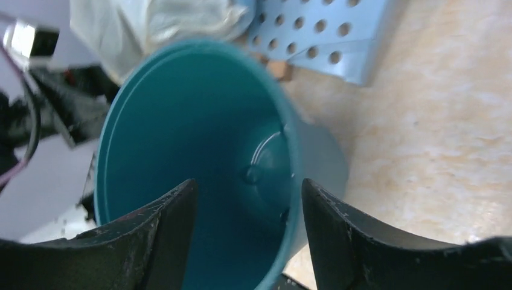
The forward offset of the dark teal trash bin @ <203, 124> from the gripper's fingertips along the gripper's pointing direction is 17.6 cm.
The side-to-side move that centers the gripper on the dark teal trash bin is 6.8 cm left.
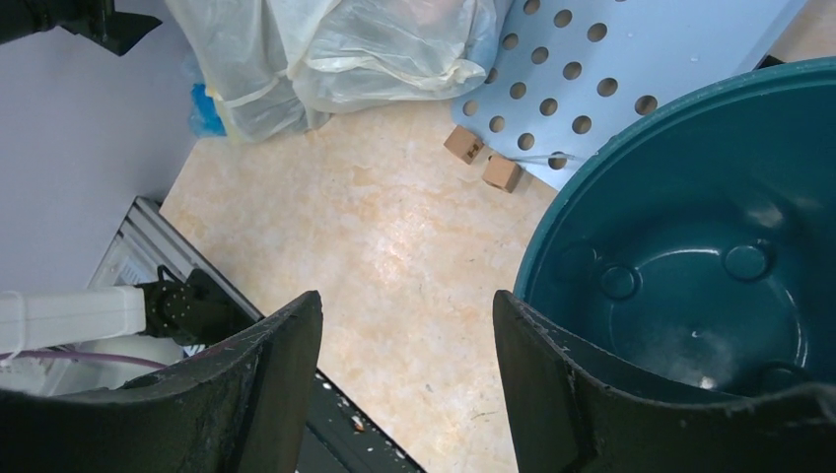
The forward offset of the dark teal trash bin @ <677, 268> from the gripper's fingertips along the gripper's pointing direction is 16.2 cm.
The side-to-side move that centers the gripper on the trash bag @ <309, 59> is 10.7 cm left.
